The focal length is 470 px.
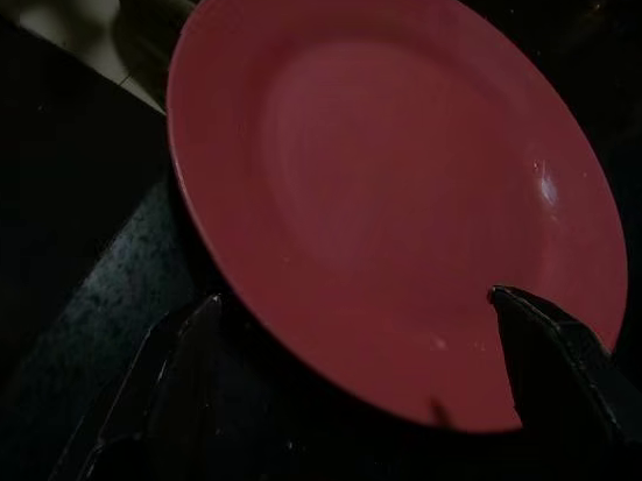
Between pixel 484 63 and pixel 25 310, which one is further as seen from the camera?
pixel 484 63

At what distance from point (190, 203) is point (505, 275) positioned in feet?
0.442

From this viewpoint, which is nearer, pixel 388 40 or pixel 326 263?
pixel 326 263

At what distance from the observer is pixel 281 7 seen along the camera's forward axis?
0.183m

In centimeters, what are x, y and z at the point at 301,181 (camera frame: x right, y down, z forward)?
(-0.7, -2.2, 17.1)

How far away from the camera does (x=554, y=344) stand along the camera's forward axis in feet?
0.268

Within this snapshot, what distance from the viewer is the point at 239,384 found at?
0.450ft

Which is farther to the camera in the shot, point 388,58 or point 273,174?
point 388,58

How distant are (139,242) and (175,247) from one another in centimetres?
1.1

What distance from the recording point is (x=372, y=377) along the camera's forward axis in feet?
0.452

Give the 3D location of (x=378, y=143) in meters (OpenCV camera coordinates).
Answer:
(0.024, -0.041, 0.197)

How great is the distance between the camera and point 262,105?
0.173 meters

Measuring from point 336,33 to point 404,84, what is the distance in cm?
4.0

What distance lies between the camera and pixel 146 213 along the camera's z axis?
150 millimetres

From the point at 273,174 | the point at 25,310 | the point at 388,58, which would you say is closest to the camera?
the point at 25,310

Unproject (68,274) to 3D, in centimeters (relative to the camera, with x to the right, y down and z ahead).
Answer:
(-7.3, 1.0, 13.4)

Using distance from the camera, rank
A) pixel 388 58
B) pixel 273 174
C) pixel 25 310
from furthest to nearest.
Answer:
pixel 388 58 > pixel 273 174 > pixel 25 310

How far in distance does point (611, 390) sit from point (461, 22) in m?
0.214

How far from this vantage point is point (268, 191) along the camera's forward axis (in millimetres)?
160

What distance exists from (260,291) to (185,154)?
0.149 feet

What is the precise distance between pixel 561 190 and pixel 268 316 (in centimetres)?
17.2

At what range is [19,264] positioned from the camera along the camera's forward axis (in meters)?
0.131

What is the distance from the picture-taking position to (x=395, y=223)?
183 mm
